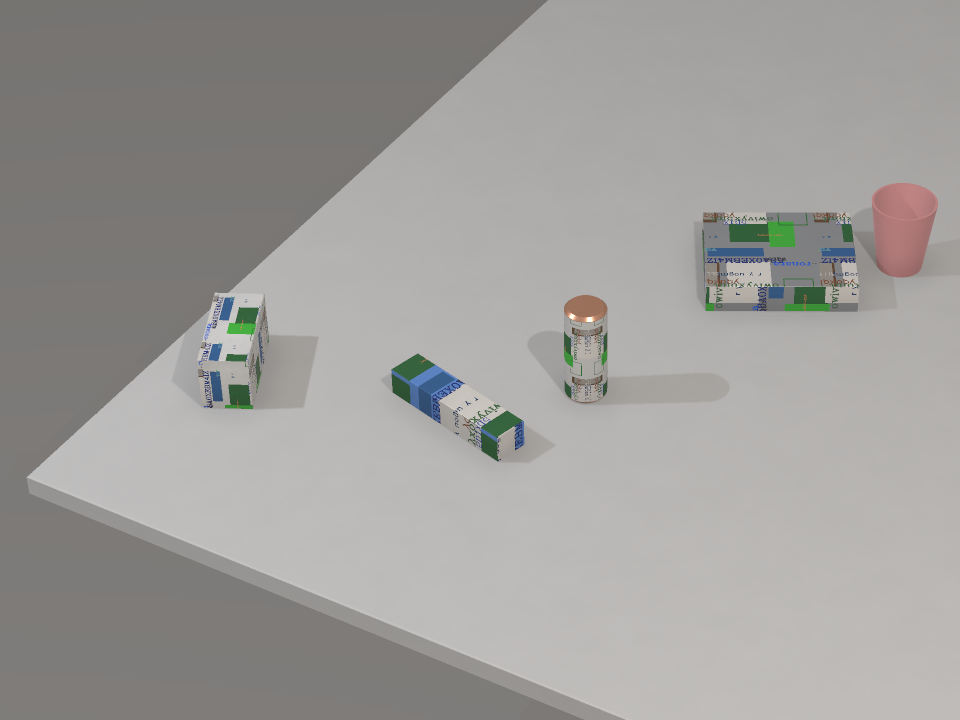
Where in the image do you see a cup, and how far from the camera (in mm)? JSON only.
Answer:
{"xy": [902, 227], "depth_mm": 3313}

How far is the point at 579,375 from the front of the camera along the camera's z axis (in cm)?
316.0

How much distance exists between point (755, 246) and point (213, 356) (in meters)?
0.734

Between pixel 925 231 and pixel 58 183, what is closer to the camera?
pixel 925 231

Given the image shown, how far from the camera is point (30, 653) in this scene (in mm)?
3871

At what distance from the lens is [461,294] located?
337.4cm

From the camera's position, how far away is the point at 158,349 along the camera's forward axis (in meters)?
4.445

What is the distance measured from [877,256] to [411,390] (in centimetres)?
66.2

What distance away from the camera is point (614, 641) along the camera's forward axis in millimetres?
2863

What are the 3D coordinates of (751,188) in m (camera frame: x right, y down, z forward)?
(0.374, -0.236, 3.546)

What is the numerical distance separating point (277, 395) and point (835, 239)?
76.4 centimetres

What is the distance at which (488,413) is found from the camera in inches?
122.83

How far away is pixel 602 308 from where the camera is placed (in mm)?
3121

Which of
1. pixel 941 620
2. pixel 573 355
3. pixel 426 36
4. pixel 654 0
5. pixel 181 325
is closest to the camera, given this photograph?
pixel 941 620

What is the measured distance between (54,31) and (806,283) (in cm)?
243.7

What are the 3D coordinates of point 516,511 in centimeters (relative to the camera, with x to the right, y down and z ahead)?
(4.3, 17.9, 303.7)

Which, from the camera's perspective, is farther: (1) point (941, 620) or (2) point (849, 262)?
(2) point (849, 262)

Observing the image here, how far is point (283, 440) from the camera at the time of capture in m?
3.151
